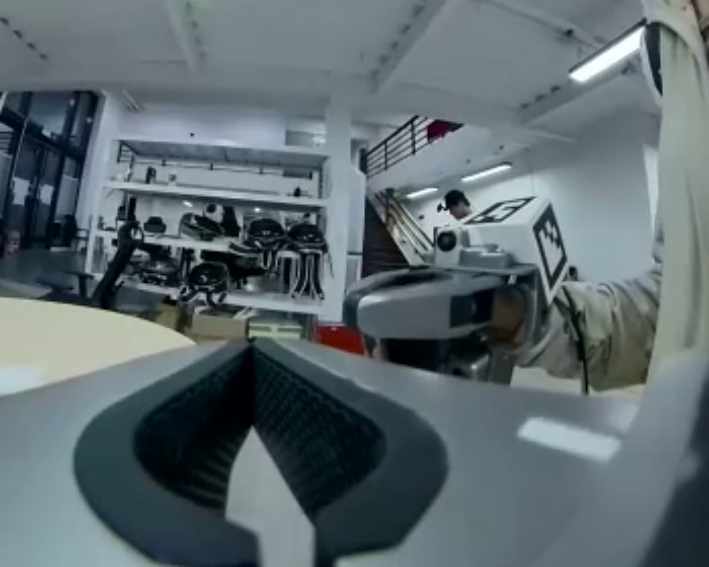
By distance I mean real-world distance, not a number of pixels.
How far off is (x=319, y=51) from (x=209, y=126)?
9.136ft

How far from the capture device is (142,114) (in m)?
3.67

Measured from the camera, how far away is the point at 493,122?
3.54m

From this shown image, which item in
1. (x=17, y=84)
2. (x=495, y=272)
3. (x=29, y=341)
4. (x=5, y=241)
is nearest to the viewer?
(x=495, y=272)

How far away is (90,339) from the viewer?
657 millimetres

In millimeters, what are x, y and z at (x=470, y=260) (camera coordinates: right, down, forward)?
(92, -16, 250)

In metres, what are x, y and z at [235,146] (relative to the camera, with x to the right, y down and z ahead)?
(-0.934, -1.100, 2.178)

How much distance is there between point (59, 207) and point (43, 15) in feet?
12.44

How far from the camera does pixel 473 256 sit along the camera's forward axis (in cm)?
24.9

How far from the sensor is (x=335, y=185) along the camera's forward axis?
2.79 m

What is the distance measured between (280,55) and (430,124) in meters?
3.58

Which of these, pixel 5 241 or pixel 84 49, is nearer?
pixel 84 49

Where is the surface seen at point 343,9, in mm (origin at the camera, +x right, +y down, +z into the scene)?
(61, -2067, 1785)

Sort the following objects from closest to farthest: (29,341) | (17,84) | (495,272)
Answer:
(495,272)
(29,341)
(17,84)

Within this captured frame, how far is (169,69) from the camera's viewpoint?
85.90 inches

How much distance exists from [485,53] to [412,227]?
3768 mm

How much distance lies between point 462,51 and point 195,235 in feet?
10.08

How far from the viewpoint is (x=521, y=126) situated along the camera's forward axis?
3663 mm

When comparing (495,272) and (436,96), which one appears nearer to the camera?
(495,272)

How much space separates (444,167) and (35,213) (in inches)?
291.46

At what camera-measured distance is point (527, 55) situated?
246.8 cm

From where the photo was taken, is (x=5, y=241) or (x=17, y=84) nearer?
(x=17, y=84)

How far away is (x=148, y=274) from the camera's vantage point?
2019mm
